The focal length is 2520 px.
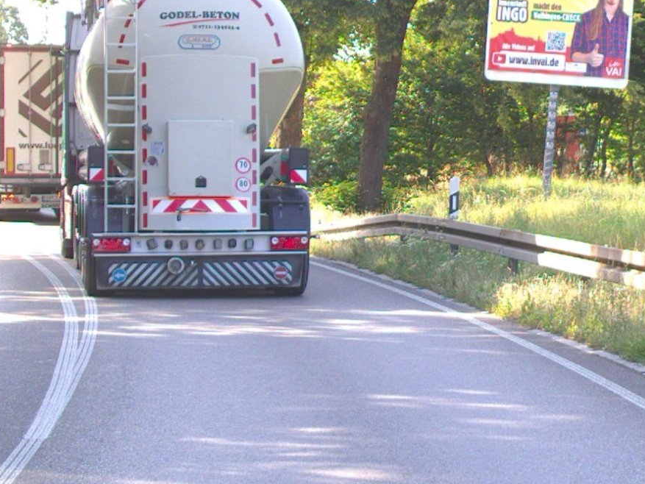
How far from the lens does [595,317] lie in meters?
22.3

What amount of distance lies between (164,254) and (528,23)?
17643mm

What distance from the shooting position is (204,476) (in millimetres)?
12424

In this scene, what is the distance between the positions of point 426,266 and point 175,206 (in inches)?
219

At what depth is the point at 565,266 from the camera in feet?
91.5

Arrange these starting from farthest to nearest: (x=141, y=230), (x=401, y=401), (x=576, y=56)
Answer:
(x=576, y=56)
(x=141, y=230)
(x=401, y=401)

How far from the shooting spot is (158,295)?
92.6 ft

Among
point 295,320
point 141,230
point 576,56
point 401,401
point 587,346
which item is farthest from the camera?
point 576,56

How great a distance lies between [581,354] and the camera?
2011 cm

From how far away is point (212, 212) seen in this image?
2756cm

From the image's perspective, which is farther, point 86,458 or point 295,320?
point 295,320

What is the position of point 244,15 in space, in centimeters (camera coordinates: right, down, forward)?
(-87, -249, 2799)

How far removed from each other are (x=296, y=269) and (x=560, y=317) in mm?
4977

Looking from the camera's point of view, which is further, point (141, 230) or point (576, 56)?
point (576, 56)

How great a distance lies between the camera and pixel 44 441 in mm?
13776

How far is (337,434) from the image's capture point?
1414 centimetres

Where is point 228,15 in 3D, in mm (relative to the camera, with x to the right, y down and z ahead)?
(-1045, -2492, 27952)

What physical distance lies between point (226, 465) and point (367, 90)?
41.3 metres

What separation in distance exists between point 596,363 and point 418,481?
7456 mm

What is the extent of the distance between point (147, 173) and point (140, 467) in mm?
18821

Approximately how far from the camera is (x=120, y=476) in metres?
12.3

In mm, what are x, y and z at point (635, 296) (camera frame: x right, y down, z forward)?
(2632, 459, 21092)
